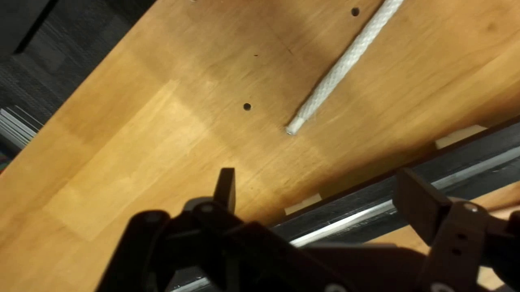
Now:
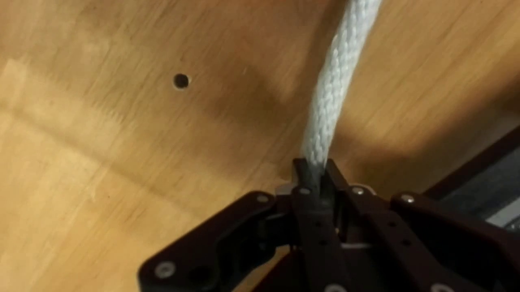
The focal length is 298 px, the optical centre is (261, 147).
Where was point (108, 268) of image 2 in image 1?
[183, 192]
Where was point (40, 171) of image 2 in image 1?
[166, 134]
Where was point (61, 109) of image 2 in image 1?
[186, 107]
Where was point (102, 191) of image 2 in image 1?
[193, 151]
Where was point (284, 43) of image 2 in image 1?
[302, 100]
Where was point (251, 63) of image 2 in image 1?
[284, 106]
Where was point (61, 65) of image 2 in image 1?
[193, 87]
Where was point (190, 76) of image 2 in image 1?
[252, 106]
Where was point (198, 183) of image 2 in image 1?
[242, 158]
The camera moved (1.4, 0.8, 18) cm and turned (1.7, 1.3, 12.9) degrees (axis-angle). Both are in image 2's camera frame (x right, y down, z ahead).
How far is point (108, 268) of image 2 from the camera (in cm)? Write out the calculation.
In image 1: (183, 192)
Lens distortion: small
Corrected for the turn = (183, 192) rotated by (-1.7, -1.3, -12.9) degrees = (189, 219)
Shift in x = 189 − 108 = 81 px
Pixels from centre = 189 − 261 = -72 px
Depth = (focal length × move right − pixels from centre × move ahead) / shift = (298 × 1.4 − (-72) × 18) / 81 = (417.2 − (-1296)) / 81 = 1713.2 / 81 = 21.2 cm
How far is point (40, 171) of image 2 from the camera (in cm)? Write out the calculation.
In image 1: (166, 134)
Lens distortion: small
Corrected for the turn = (166, 134) rotated by (-1.7, -1.3, -12.9) degrees = (159, 165)
Shift in x = 159 − 40 = 119 px
Pixels from centre = 159 − 261 = -102 px
Depth = (focal length × move right − pixels from centre × move ahead) / shift = (298 × 1.4 − (-102) × 18) / 119 = (417.2 − (-1836)) / 119 = 2253.2 / 119 = 18.9 cm
